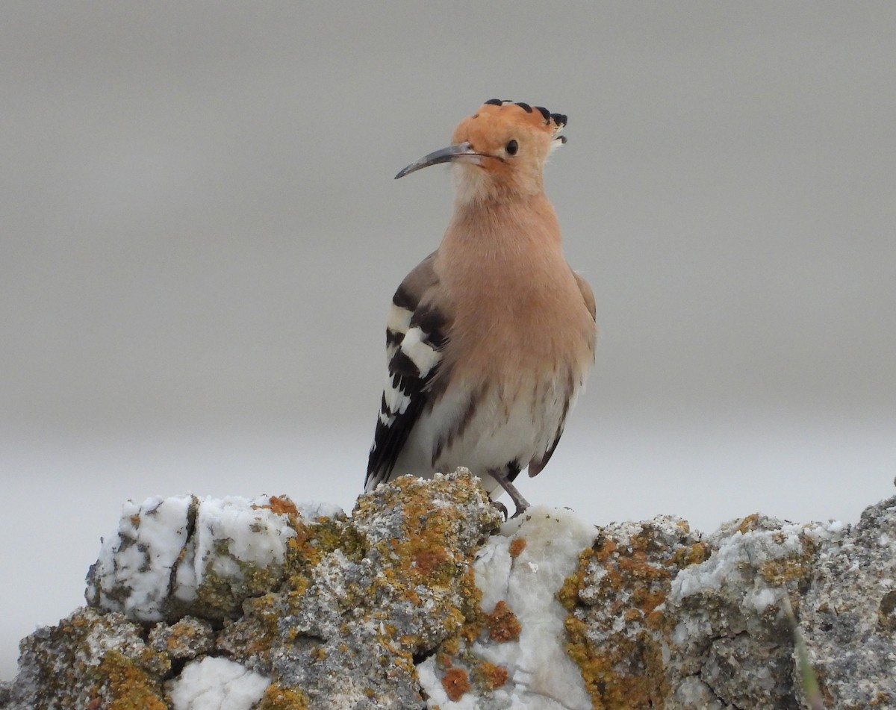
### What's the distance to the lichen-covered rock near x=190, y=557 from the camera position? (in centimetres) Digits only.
75.2

